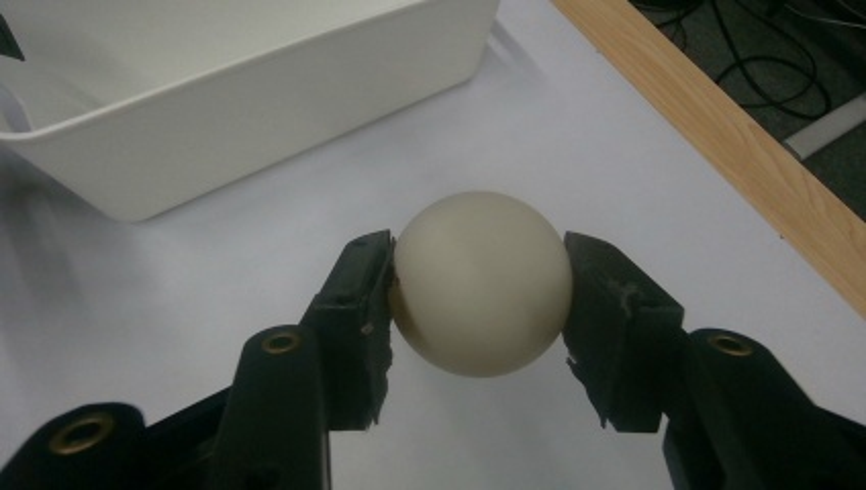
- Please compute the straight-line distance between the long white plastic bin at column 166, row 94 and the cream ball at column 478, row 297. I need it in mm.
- 181 millimeters
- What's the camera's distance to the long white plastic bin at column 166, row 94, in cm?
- 19.3 centimeters
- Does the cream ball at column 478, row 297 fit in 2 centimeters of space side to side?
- no
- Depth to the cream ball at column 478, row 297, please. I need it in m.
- 0.087 meters
